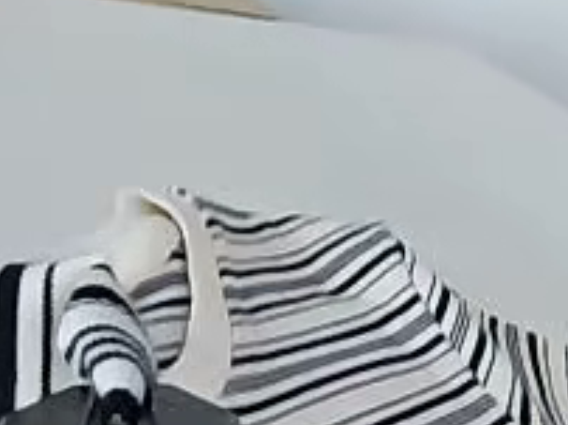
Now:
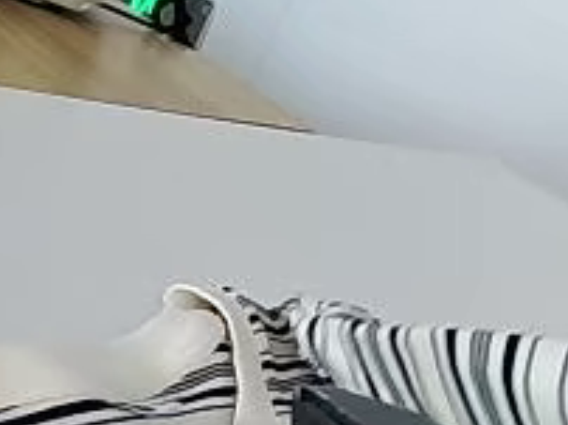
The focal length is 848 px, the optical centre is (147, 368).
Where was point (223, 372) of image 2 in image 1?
[177, 282]
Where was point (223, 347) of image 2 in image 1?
[177, 255]
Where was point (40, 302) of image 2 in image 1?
out of view
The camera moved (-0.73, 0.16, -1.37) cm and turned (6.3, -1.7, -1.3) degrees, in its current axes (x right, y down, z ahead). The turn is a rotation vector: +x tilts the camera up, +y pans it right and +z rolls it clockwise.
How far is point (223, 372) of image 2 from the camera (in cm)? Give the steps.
Same point in image 1: (177, 282)
Lens distortion: small
Without the rotation = (177, 282) rotated by (-6.3, 1.7, 1.3) degrees = (203, 376)
Parallax in x = 203 - 223 = -20 px
Pixels from centre = 203 - 147 = 56 px
Depth = (focal length · move right - pixels from centre · move ahead) / parallax = (848 · (-0.73) - 56 · (-1.37)) / (-20) = (-619.04 - (-76.72)) / (-20) = -542.32 / (-20) = 27.1 cm
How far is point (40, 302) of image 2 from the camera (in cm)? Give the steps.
Same point in image 1: out of view, so can't triangulate
Estimated depth ≈ 28.7 cm
